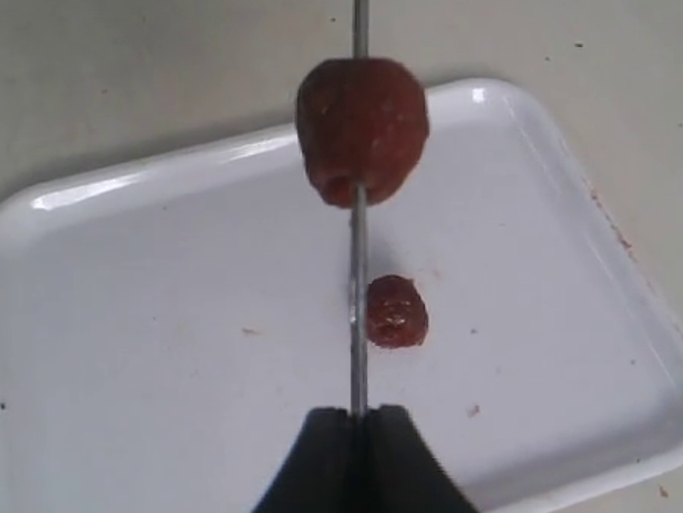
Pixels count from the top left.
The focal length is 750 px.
Please tell me the depth of the spot at pixel column 143, row 290 as seen from the camera. Answer in cm. Reply in plain English. -> Depth: 31.2 cm.
Does the spot at pixel column 155, row 266 or the spot at pixel column 252, row 486 sit farther from the camera? Reply in plain English. -> That's the spot at pixel column 155, row 266.
The spot at pixel column 554, row 333 is how far from the spot at pixel column 563, row 296? Answer in cm. Reply in plain English. -> About 1.8 cm.
The spot at pixel column 11, row 460 from the spot at pixel column 143, row 290, distance? Answer in cm. Reply in plain English. -> 8.0 cm
